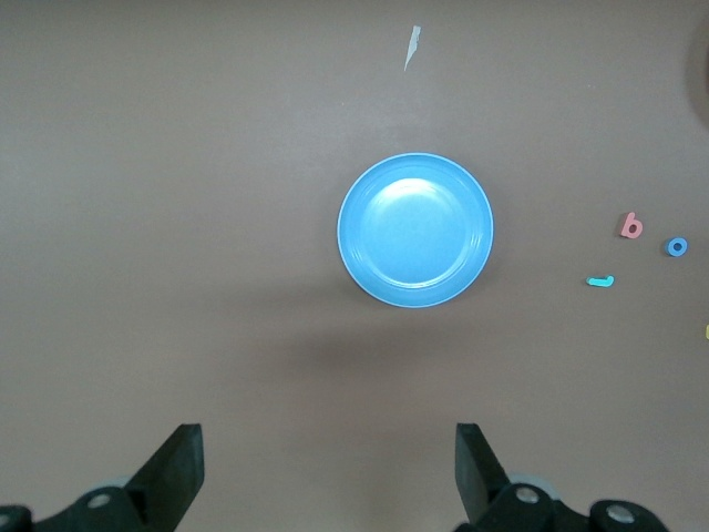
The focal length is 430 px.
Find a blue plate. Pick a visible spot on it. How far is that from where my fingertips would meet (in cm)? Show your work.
Where the fingertips would meet: at (331, 433), depth ≈ 16.4 cm
Blue plate: at (414, 224), depth ≈ 56.0 cm
Ahead = object depth - fingertip depth = 56.0 - 16.4 = 39.6 cm
Right of the fingertips ≈ 8.4 cm
Down from the fingertips ≈ -12.3 cm
Straight-line distance = sqrt(ahead^2 + right^2 + down^2) = sqrt(39.6^2 + 8.4^2 + (-12.3)^2) = 42.3 cm
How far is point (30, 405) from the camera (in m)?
0.615
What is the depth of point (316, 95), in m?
0.544
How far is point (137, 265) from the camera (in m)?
0.581
